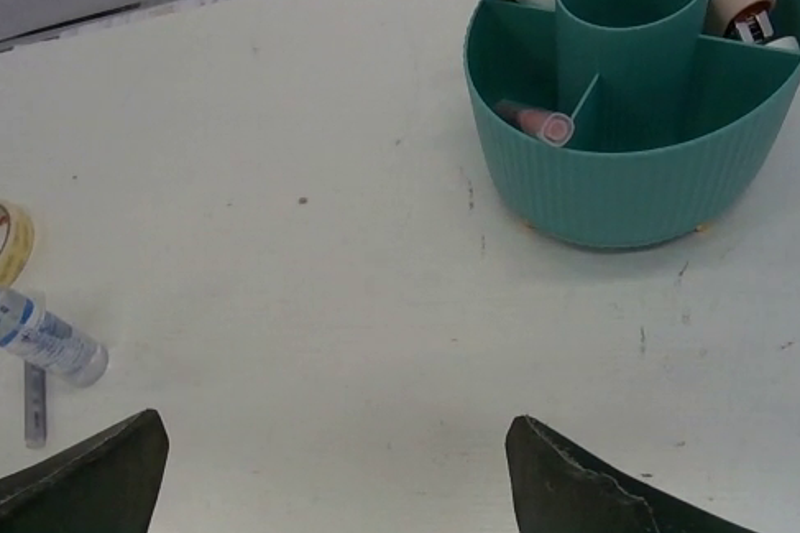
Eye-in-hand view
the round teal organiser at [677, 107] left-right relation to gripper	right
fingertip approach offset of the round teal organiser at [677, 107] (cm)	19.9
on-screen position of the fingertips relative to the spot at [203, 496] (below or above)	above
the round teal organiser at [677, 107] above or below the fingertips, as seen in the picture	above
